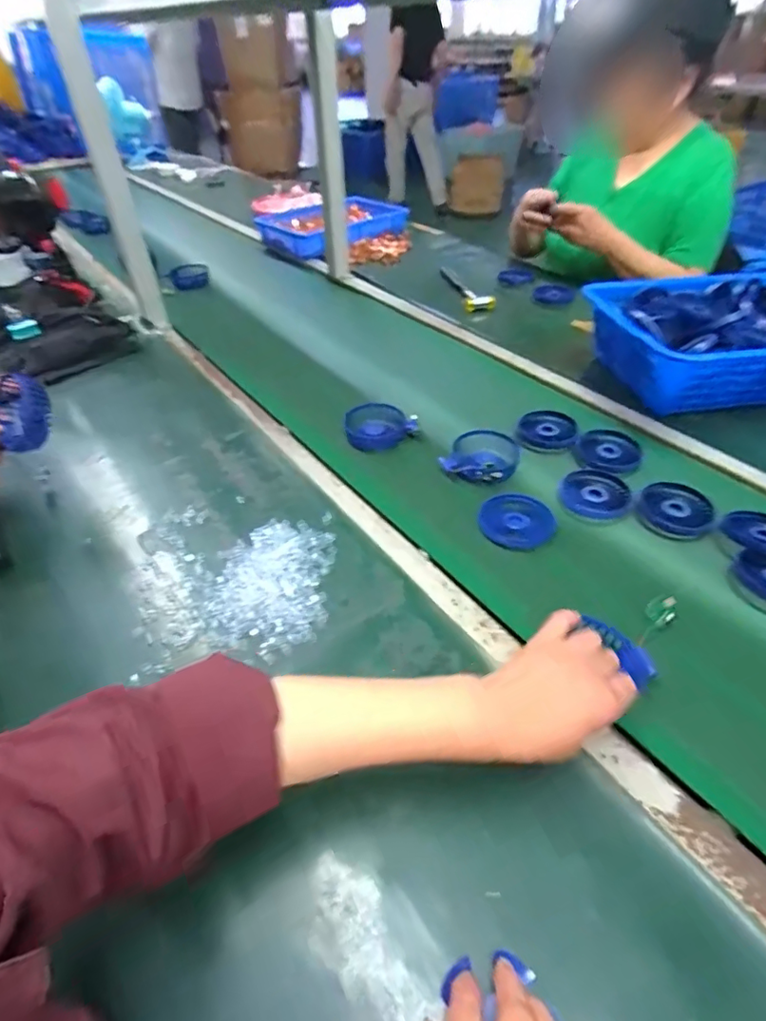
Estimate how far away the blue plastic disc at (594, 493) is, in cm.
69.1
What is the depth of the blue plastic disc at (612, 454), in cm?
74.8
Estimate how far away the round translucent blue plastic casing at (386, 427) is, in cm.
78.8
